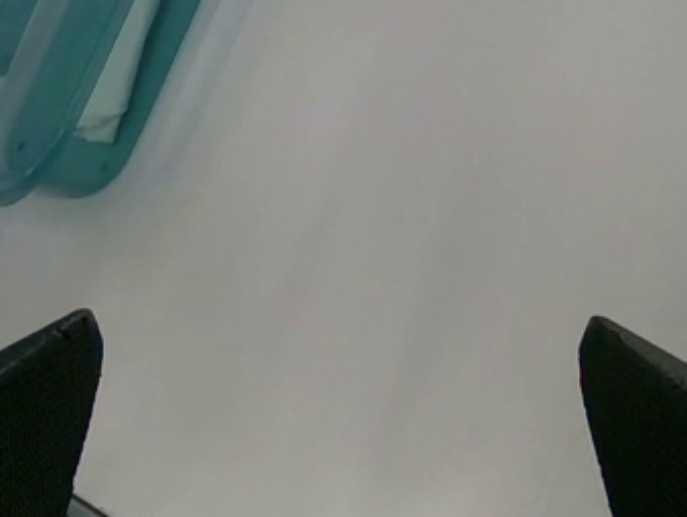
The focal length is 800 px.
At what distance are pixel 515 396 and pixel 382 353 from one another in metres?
0.084

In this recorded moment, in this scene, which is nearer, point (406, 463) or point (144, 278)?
point (406, 463)

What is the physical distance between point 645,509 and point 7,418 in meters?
0.091

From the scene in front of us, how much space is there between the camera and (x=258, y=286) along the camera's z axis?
1.709ft

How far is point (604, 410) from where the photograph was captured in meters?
0.133

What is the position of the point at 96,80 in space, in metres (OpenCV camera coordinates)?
(-0.180, -0.130, 0.575)

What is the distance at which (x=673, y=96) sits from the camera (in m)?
0.410

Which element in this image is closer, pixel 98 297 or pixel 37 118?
pixel 98 297

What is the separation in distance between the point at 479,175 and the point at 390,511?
7.59 inches

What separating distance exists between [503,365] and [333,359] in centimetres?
10.6

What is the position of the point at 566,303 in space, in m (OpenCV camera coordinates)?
(0.114, 0.023, 0.407)

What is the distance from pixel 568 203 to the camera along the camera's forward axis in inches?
16.66

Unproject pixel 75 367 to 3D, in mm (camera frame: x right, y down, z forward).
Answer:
(-45, 18, 134)

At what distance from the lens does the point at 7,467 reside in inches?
4.27

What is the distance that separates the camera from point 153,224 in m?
0.596

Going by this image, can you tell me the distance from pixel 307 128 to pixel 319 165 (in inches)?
1.29

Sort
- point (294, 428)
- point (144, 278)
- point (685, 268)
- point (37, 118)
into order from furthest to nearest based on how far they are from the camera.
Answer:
point (37, 118), point (144, 278), point (294, 428), point (685, 268)

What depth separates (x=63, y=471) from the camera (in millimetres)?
129

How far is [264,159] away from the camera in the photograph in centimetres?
55.6

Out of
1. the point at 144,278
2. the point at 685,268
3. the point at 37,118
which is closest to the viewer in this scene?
the point at 685,268

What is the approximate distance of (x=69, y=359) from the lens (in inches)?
5.13

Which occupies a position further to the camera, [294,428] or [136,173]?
[136,173]

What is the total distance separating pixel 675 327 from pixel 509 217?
107 millimetres
